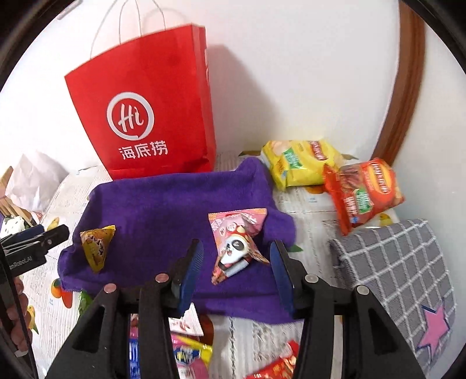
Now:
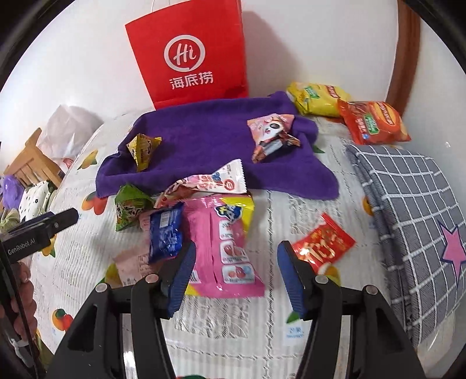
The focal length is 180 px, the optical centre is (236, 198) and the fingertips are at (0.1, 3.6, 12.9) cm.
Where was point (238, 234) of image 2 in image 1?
[198, 372]
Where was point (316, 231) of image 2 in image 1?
[279, 363]
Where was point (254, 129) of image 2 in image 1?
[215, 230]
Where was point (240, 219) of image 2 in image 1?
[200, 358]
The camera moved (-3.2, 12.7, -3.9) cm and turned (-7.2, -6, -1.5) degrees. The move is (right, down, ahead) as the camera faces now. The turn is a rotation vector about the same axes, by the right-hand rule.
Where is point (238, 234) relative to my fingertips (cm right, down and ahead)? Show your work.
Match in image 1: (198, 372)
Lens distortion: too large to triangulate
Estimated depth ≈ 18.1 cm
Right of the camera = (x − centre x) × depth / focal length = (238 − 236) × 18.1 / 180 = 0.2 cm
Down from the camera = (y − centre y) × depth / focal length = (234 − 198) × 18.1 / 180 = 3.6 cm
From the fingertips = (right, down, depth) − fingertips = (0.2, 3.6, 18.1) − (0.1, 3.6, 12.9) = (0.1, 0.0, 5.2) cm
Is that point where the fingertips would close? no
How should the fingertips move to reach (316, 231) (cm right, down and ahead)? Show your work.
Match in image 1: (279, 363)
Lens distortion: too large to triangulate
Estimated depth ≈ 18.3 cm
Right of the camera ≈ 8.9 cm
Down from the camera ≈ 3.6 cm
From the fingertips = (right, down, depth) − fingertips = (8.9, 3.6, 18.3) − (0.1, 3.6, 12.9) = (8.8, 0.0, 5.4) cm
Is that point where the fingertips would close? no
